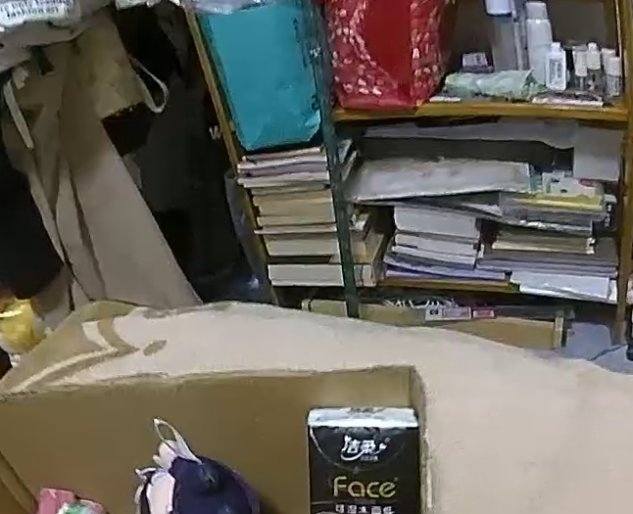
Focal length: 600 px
**Question:** Say how far point (105, 462) is from point (608, 476). Answer in cm.
**Answer:** Measured point to point, point (105, 462) and point (608, 476) are 28.6 cm apart.

**Question:** What depth would a depth sensor at the camera report for point (221, 2), in cm?
**Answer:** Relative to the camera, point (221, 2) sits at a depth of 86.5 cm.

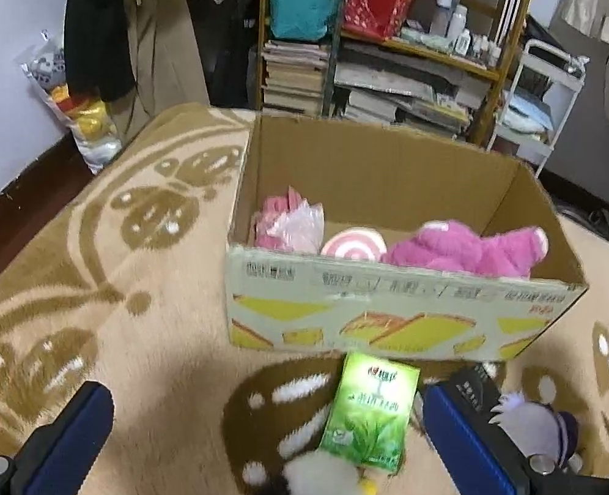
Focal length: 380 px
**Question:** Say how far point (120, 5) is from point (40, 303). Answer in cm.
**Answer:** Measured point to point, point (120, 5) and point (40, 303) are 80.9 cm apart.

**Question:** What depth would a depth sensor at the camera report for point (401, 243), in cm?
**Answer:** Relative to the camera, point (401, 243) sits at a depth of 24.1 cm.

